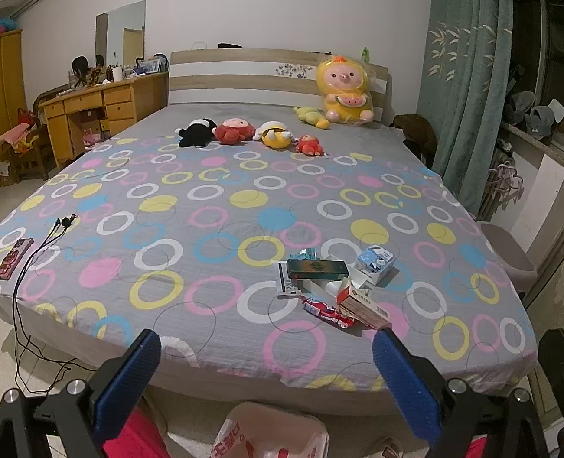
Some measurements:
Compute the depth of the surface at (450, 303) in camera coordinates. 50.0 centimeters.
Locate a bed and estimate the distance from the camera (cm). (226, 207), 72.3 centimeters
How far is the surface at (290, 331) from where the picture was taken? 42.3 centimeters.
